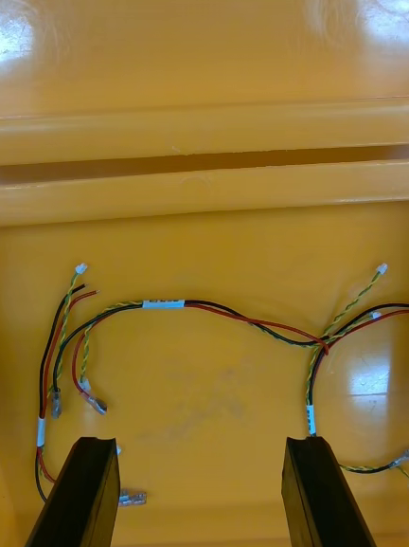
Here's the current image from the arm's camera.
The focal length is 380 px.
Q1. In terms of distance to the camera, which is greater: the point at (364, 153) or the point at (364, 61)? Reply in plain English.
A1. When the point at (364, 153) and the point at (364, 61) are compared by camera distance, the farther is the point at (364, 61).

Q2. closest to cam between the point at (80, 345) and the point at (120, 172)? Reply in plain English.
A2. Of the point at (80, 345) and the point at (120, 172), the camera is closer to the point at (120, 172).

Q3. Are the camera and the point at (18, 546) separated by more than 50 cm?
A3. no

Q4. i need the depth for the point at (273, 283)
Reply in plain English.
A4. The camera's distance to the point at (273, 283) comes out to 21 cm.

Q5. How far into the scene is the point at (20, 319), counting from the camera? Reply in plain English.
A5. The image puts the point at (20, 319) at a depth of 22 cm.

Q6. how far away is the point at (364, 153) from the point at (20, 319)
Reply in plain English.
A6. The point at (20, 319) and the point at (364, 153) are 20 cm apart.

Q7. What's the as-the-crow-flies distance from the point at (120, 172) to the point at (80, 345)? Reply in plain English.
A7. The point at (120, 172) and the point at (80, 345) are 13 cm apart.

